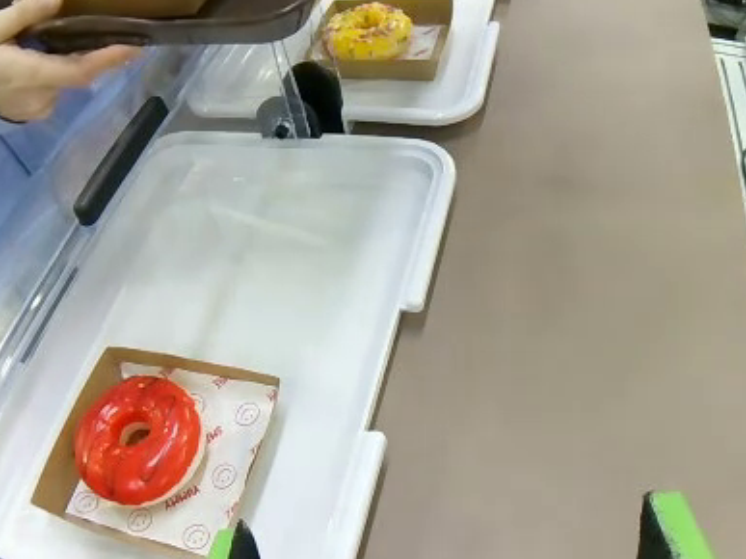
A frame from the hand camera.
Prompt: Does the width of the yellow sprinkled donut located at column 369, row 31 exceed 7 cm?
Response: yes

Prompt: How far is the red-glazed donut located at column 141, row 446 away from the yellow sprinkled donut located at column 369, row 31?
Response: 49.1 cm

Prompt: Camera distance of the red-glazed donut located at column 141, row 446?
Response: 42.6 cm

